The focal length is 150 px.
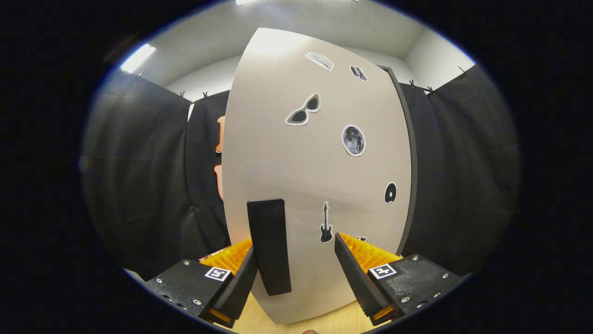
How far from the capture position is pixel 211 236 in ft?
2.906

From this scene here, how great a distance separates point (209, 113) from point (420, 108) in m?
1.557

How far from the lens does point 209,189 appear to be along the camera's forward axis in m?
0.898

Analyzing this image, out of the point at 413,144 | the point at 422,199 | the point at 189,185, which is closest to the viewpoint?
the point at 413,144

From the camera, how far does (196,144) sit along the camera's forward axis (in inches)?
35.32

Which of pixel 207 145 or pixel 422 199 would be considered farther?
pixel 207 145

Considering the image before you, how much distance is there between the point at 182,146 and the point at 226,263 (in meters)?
1.157

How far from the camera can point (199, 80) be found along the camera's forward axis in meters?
0.990

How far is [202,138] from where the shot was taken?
0.909 metres

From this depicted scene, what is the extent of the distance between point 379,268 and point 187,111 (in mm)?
1436

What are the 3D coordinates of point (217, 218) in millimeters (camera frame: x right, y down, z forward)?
(-586, 368, 911)

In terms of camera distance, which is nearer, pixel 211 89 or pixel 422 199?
pixel 422 199

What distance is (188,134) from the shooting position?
0.886 meters

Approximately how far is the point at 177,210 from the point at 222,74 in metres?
1.351

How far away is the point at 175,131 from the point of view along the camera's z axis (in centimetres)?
79.9

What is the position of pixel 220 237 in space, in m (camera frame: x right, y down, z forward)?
(-0.585, 0.544, 0.910)

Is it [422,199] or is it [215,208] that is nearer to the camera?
[422,199]

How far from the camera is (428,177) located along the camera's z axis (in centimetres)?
71.7

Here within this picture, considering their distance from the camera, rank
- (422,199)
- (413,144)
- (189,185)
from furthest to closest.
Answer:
1. (189,185)
2. (422,199)
3. (413,144)

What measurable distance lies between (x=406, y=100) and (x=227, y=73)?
1501 millimetres

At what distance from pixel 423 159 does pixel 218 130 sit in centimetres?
137.4

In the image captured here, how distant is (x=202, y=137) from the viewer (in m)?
0.909

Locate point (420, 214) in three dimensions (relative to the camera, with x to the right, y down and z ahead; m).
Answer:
(0.782, 0.308, 0.718)
